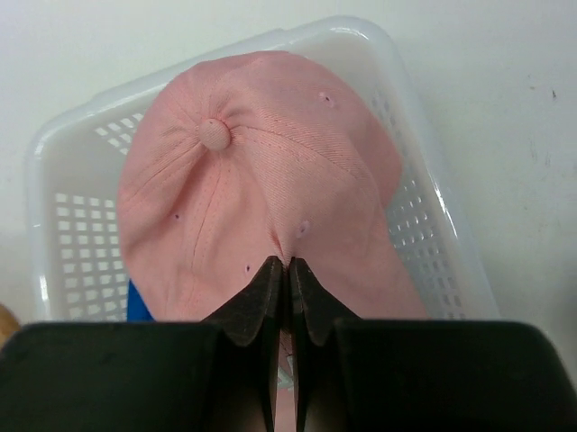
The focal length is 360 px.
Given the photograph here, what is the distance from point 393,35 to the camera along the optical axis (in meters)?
0.32

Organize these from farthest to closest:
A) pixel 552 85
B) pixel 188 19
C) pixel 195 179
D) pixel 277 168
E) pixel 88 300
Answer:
pixel 188 19 > pixel 552 85 > pixel 88 300 > pixel 195 179 > pixel 277 168

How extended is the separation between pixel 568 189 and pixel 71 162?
38.5 centimetres

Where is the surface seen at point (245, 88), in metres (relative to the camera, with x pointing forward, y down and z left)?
(0.147, -0.052, 0.017)

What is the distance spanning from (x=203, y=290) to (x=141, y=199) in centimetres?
5.7

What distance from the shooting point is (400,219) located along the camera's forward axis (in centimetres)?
24.5

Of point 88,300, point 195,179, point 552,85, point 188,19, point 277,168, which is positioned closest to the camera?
point 277,168

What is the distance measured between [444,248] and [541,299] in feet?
0.46

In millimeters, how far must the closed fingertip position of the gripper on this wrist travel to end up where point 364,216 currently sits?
42

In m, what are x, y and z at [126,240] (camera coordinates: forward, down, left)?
(0.196, 0.014, 0.089)

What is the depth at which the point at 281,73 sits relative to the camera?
0.15 metres

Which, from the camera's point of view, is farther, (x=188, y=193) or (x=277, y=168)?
(x=188, y=193)

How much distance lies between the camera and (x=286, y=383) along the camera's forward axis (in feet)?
0.53

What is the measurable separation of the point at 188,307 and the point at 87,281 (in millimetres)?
112

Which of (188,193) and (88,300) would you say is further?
(88,300)

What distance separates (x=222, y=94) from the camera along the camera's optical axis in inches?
5.92

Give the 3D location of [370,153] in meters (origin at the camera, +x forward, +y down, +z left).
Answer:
(0.165, -0.029, -0.039)

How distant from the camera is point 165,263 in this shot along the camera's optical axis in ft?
0.65

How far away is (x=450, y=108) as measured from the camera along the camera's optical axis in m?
0.30

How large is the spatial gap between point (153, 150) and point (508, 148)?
0.911 ft

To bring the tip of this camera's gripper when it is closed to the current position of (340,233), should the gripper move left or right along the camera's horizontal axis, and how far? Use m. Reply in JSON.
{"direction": "right", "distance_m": 0.026}

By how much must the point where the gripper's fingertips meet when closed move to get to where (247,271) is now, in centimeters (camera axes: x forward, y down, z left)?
(1.9, 0.8, 1.6)

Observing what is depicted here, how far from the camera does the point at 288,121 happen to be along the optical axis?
14.0cm

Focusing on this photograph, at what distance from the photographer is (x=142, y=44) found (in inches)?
14.46

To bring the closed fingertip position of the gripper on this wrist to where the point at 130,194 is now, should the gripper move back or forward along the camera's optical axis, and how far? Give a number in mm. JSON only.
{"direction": "forward", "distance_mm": 34}

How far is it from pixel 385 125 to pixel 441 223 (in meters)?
0.07
